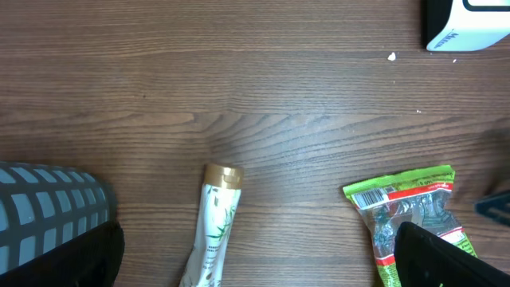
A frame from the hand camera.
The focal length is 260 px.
[request] sideways offset the gold cap vs gripper
[reply] Left by 1.5 inches
[request] Left or right of the claw is the packet at <406, 196>?
[reply] Right
[request] Does the TCP fall short of the packet at <406, 196> after 6.1 inches along its heading?
[reply] Yes
